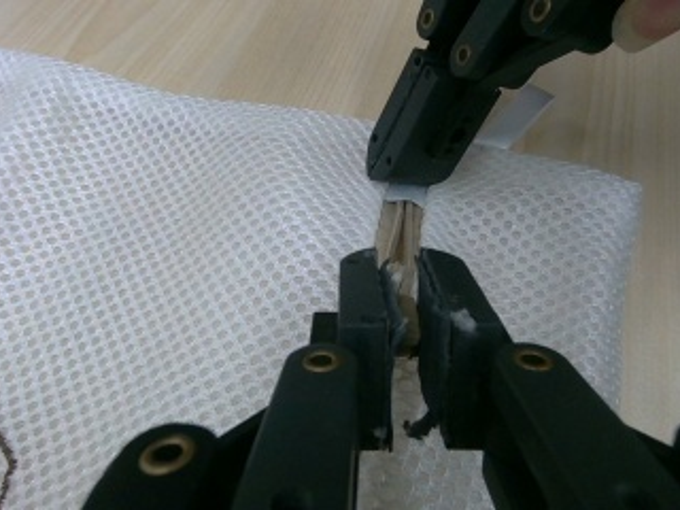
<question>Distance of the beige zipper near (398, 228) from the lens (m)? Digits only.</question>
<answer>0.136</answer>
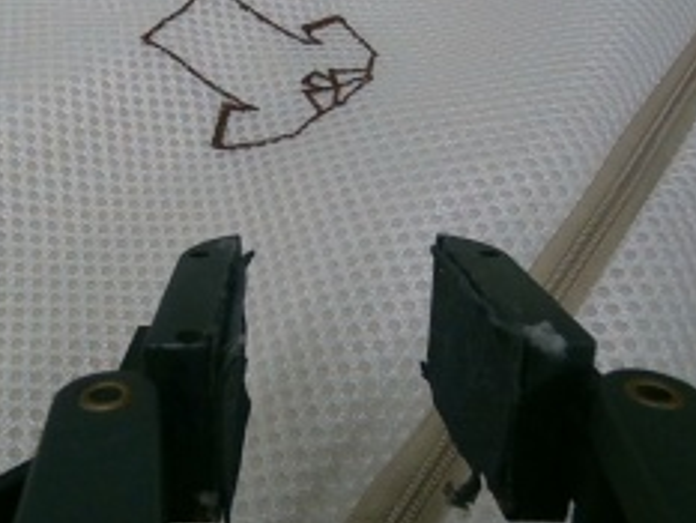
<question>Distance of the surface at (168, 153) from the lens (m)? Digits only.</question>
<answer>0.174</answer>
